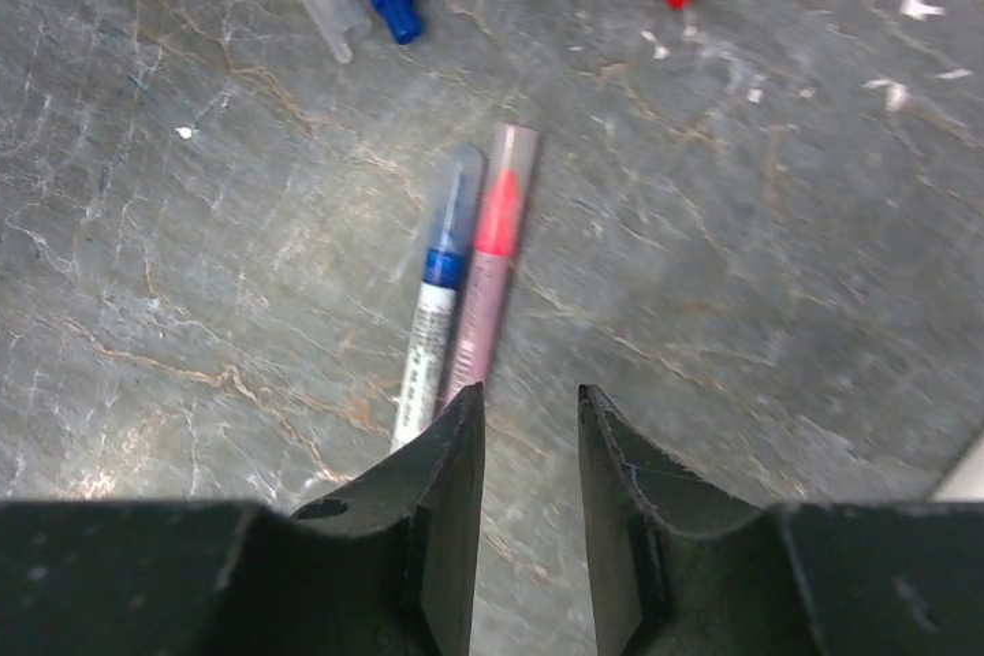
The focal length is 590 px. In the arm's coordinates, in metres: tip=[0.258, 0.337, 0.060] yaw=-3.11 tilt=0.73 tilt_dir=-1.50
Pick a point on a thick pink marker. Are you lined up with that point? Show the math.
Thick pink marker: pixel (514, 144)
Going straight down, the gripper lands at: (537, 357)
Offset right in the image ≈ -0.007 m
Offset up in the image ≈ 0.067 m
Image right, in the arm's axes = (cos(yaw), sin(yaw)) = (cos(-3.11), sin(-3.11)) = (-1.000, -0.032)
Image up, in the arm's axes = (-sin(yaw), cos(yaw)) = (0.032, -1.000)
Move = offset right × image right + offset up × image up = -0.007 × (-1.000, -0.032) + 0.067 × (0.032, -1.000) = (0.009, -0.067) m
Goal = tip + move = (0.258, 0.337) + (0.009, -0.067) = (0.267, 0.270) m
Distance to move = √(0.009² + (-0.067)²) = 0.068 m
Lined up (within 0.02 m)? 0.068 ≥ 0.02, so no
